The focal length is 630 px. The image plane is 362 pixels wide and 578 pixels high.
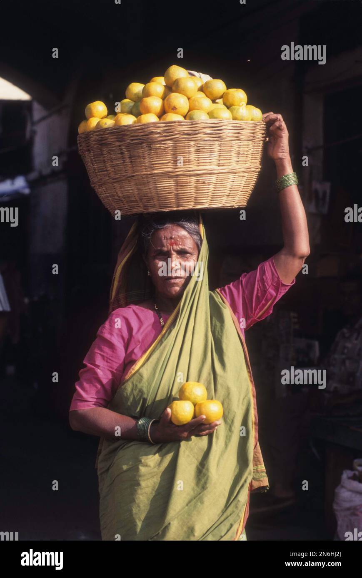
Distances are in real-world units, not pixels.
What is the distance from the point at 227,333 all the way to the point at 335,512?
2.09 metres

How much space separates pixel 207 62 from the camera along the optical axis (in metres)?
4.74

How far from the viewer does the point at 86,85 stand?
584 cm

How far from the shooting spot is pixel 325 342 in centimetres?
505

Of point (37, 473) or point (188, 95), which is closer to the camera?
point (188, 95)

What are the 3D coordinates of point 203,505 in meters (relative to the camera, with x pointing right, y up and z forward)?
(0.08, -0.78, 2.26)

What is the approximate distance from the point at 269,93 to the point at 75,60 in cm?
200

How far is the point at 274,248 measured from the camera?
471 centimetres

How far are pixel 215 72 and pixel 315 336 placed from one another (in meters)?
2.20

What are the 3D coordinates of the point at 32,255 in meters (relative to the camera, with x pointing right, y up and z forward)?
(-1.59, 0.36, 6.74)

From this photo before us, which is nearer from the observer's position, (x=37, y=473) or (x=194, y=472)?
(x=194, y=472)

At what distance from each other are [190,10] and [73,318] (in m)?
2.82

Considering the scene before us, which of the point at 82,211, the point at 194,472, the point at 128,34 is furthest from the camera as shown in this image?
the point at 82,211

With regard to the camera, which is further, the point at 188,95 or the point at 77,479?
the point at 77,479

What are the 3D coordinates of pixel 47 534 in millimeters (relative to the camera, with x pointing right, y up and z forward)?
(-921, -1696, 4336)

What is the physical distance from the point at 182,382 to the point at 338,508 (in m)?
2.11

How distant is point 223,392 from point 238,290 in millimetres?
448

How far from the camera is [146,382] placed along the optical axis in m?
2.32

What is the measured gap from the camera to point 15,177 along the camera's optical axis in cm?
739

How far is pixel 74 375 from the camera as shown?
5547 millimetres

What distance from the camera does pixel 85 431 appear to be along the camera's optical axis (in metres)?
2.35

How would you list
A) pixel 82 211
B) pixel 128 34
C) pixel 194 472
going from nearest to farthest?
pixel 194 472, pixel 128 34, pixel 82 211

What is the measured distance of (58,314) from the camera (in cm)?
644
